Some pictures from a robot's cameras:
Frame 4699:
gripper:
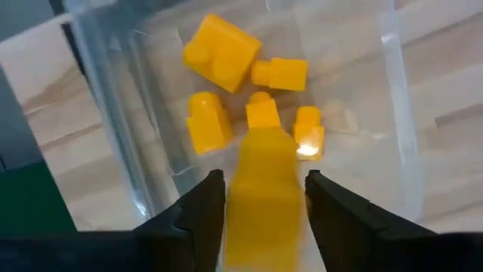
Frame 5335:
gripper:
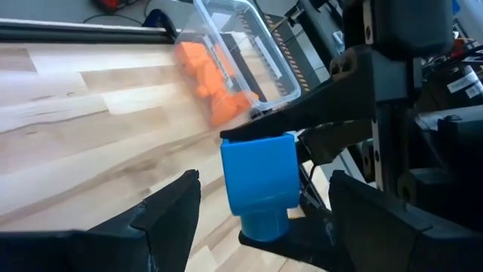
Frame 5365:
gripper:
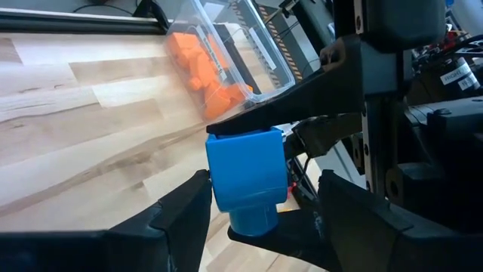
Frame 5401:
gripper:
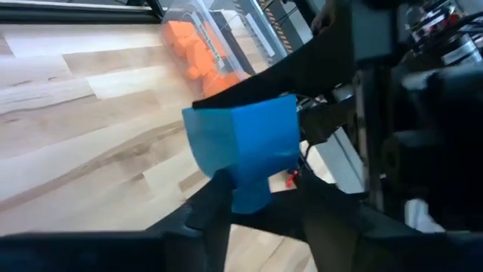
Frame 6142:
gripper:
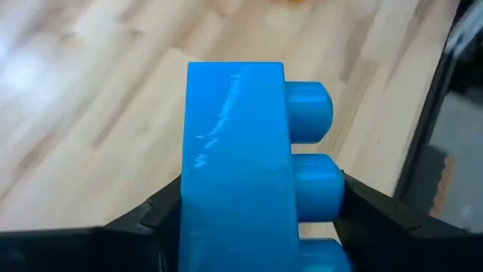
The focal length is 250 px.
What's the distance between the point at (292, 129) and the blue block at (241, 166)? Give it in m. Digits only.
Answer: 0.026
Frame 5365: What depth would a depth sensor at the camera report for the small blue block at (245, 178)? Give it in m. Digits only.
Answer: 0.111
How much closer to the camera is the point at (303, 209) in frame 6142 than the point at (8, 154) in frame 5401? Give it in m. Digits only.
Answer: 0.207
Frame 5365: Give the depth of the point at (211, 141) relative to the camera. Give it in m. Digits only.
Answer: 0.111
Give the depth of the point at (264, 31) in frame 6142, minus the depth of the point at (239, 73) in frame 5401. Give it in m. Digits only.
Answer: -0.111
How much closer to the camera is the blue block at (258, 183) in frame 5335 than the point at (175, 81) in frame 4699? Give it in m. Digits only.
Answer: 0.201
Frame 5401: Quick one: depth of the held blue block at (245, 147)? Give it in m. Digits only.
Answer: 0.100
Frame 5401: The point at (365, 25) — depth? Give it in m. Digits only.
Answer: 0.088
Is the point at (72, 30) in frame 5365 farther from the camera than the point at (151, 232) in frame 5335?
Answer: yes
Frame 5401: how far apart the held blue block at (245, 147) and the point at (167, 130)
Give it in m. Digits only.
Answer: 0.370
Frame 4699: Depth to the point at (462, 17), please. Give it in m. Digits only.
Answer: 0.265
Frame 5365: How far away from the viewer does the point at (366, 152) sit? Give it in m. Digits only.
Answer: 0.122
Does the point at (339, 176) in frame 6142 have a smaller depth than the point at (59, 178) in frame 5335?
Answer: yes
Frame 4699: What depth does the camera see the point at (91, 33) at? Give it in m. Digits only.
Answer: 0.281
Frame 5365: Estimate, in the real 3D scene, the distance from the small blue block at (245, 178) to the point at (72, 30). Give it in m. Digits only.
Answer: 0.453
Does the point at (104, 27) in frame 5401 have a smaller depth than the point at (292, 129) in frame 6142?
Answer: no
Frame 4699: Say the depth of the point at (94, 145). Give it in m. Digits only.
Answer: 0.325
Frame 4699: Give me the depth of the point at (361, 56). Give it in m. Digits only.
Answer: 0.280
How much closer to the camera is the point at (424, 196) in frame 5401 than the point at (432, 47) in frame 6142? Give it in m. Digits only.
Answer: 0.227
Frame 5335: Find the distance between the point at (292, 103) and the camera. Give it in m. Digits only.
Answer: 0.121
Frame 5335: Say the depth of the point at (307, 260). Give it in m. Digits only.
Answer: 0.127
